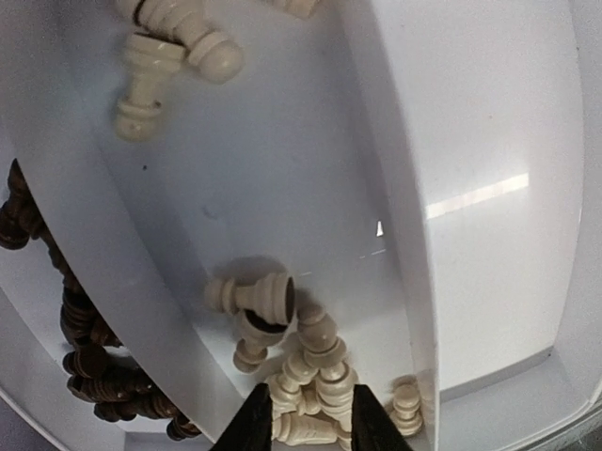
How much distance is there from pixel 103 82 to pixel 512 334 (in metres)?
0.179

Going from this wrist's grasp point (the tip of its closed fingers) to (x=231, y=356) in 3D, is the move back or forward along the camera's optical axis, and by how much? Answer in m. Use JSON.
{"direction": "forward", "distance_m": 0.021}

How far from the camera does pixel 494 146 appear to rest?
0.082m

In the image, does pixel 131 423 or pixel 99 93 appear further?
pixel 131 423

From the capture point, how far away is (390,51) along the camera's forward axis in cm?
7.1

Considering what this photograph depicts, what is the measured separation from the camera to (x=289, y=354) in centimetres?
11.3

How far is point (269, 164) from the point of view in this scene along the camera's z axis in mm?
83

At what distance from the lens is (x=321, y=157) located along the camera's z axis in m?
0.083

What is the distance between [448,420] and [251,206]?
132 millimetres

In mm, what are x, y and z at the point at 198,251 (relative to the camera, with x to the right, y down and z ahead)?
(-34, 5, 94)

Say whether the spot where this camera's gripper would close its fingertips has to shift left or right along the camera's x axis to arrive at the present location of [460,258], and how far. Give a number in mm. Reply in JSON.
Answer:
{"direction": "right", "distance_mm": 50}

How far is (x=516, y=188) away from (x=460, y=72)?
0.042 m

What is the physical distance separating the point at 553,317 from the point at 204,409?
155mm

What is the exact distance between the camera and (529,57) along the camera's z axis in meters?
0.069

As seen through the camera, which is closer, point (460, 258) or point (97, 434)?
point (460, 258)

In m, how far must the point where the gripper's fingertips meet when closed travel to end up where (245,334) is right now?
0.031

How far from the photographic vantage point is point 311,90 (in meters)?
0.075

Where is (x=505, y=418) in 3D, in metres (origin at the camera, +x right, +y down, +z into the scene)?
(0.091, 0.086, 0.111)

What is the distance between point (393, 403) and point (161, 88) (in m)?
0.146

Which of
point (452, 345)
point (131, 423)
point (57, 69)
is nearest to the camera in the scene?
point (57, 69)

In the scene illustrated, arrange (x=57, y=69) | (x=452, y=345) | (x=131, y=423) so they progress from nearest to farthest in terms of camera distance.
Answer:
(x=57, y=69)
(x=452, y=345)
(x=131, y=423)

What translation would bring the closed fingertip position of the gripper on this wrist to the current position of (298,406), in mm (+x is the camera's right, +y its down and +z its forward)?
(-6, 17, 23)

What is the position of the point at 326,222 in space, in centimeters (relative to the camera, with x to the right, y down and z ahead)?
(0.5, -0.4, 9.1)

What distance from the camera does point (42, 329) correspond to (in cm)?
11.1

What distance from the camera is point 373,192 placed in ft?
0.287
